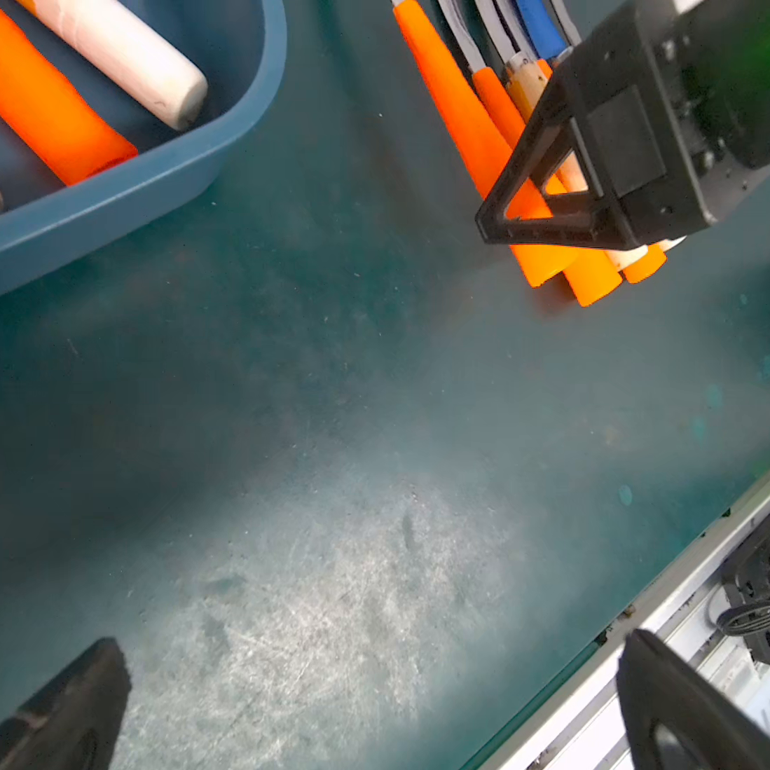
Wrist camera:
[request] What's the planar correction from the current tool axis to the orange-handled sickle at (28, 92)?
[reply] Move 0.12 m to the left and 0.11 m up.
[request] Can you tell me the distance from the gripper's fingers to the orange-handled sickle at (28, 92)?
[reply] Estimated at 0.22 m.
